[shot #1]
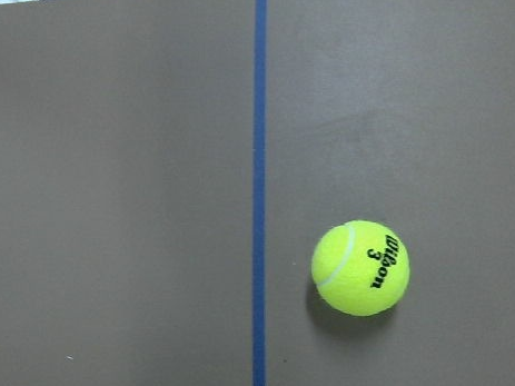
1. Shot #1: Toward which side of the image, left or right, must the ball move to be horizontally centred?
left
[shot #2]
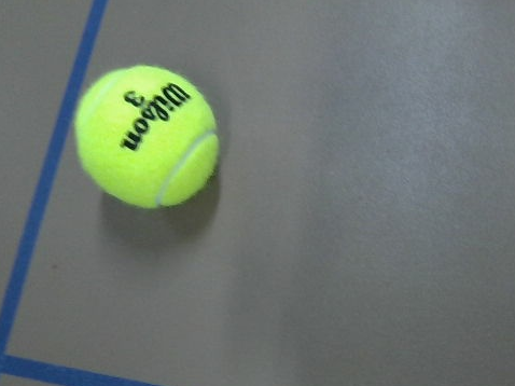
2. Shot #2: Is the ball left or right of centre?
left
